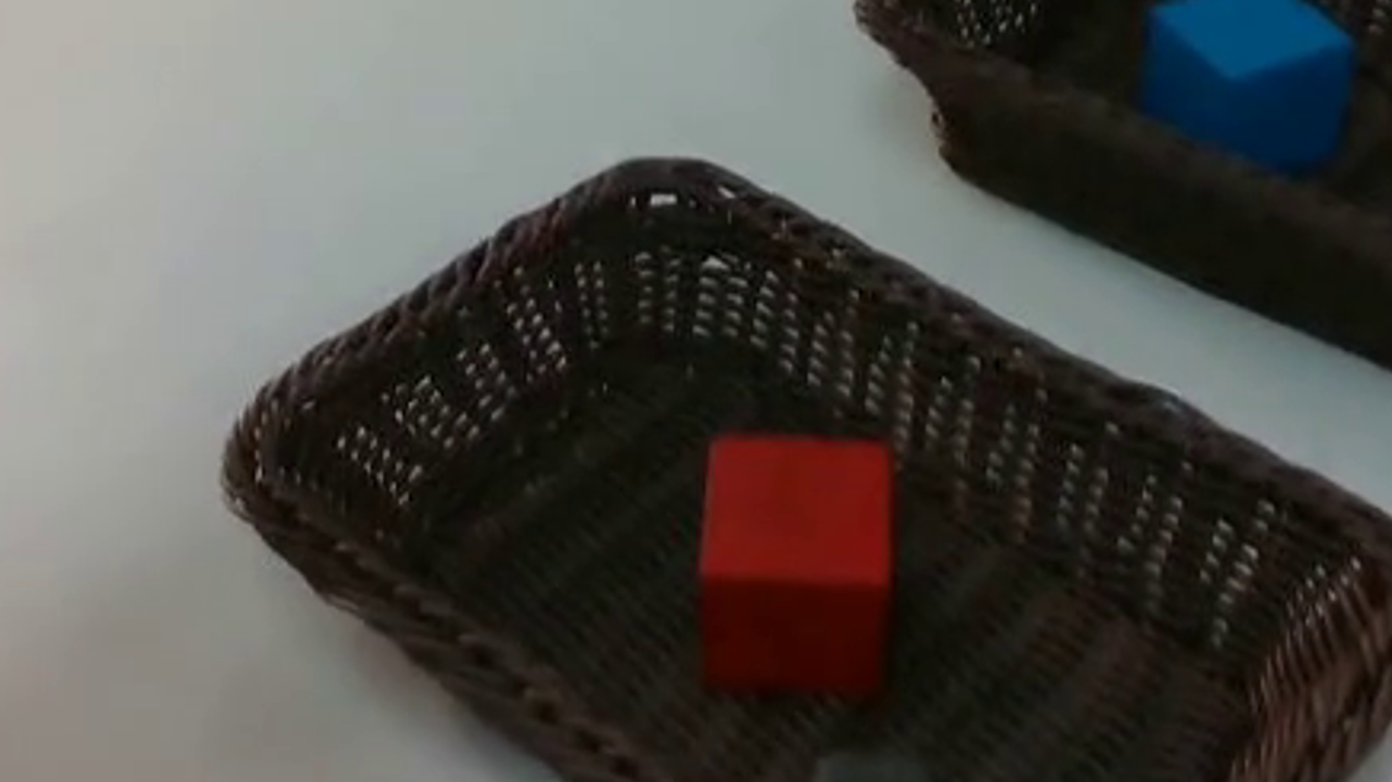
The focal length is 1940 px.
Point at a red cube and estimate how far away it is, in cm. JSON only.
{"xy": [796, 515], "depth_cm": 51.3}
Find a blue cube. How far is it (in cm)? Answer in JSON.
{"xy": [1253, 68], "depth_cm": 65.1}
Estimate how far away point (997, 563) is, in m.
0.57
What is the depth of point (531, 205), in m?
0.71
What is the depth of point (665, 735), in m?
0.52
